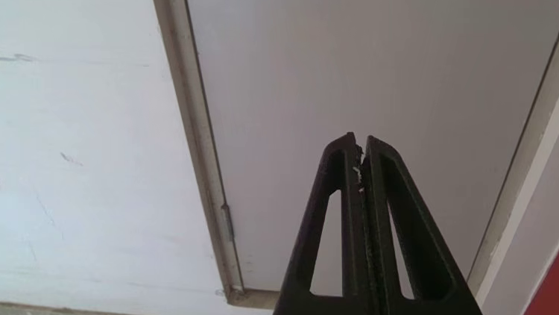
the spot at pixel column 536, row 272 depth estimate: 36.9 in
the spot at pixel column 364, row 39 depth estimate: 28.1 in
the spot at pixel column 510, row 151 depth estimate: 31.5 in
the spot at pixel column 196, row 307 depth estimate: 47.7 in
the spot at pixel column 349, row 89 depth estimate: 30.5 in
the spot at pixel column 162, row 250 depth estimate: 42.5 in
